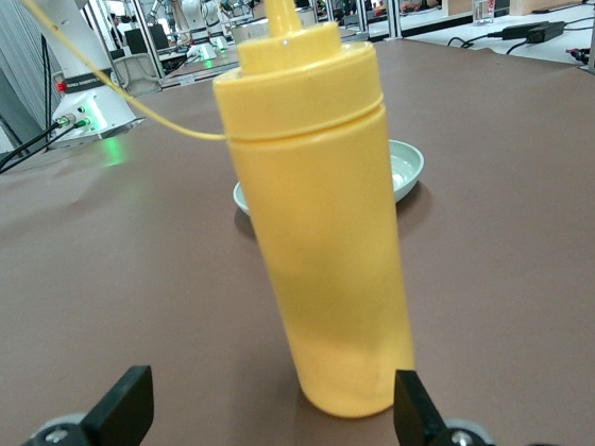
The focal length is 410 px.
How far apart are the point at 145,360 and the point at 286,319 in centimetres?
13.8

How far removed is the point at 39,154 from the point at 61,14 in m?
0.337

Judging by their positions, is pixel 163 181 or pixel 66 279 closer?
pixel 66 279

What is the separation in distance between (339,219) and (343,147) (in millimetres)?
27

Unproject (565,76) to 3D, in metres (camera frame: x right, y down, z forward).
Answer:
(0.438, -0.239, 0.662)

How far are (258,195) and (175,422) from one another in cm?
14.8

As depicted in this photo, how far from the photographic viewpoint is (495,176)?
1.312ft

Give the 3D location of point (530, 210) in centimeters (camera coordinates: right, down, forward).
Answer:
(19.2, -1.0, 33.4)

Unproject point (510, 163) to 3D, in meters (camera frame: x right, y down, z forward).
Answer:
(0.221, -0.062, 0.422)

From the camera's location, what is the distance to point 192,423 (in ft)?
0.721

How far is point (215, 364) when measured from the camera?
25.5 cm

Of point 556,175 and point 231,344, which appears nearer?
point 231,344

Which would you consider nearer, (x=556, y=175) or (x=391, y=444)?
(x=391, y=444)

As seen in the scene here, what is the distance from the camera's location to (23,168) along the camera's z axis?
36.20 inches

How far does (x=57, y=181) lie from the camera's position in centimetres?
75.2

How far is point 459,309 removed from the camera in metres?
0.251

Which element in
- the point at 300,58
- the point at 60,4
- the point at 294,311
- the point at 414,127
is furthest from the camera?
the point at 60,4

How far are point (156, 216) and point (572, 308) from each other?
1.391ft

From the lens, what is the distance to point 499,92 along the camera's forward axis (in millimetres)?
660

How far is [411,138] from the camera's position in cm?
55.1

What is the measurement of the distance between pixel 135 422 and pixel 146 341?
16.5 cm

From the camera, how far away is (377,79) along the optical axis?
147mm

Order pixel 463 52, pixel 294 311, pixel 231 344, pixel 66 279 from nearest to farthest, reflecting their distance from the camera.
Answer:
pixel 294 311 < pixel 231 344 < pixel 66 279 < pixel 463 52
